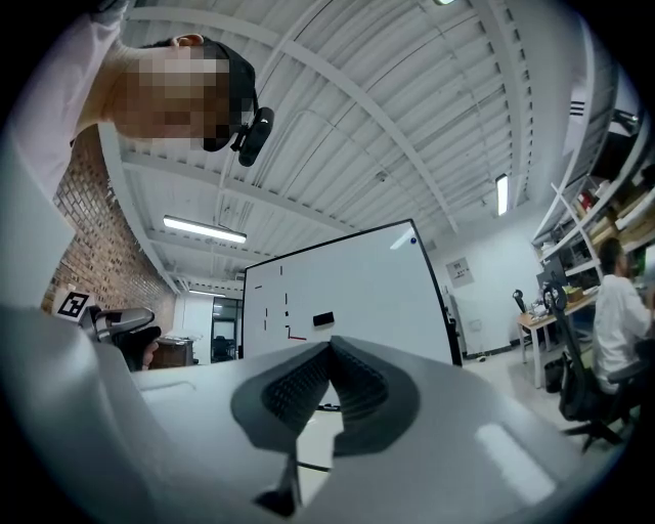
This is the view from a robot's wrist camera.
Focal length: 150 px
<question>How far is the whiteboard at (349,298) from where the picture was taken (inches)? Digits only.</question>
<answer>29.8</answer>
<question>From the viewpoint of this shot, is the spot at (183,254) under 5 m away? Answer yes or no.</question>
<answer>Yes</answer>
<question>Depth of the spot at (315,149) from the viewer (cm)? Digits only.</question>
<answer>148.3</answer>
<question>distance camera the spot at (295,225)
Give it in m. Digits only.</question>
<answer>2.673</answer>
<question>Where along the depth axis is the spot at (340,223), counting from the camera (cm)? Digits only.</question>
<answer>268.3</answer>
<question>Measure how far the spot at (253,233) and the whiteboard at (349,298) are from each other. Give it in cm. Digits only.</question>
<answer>255.8</answer>
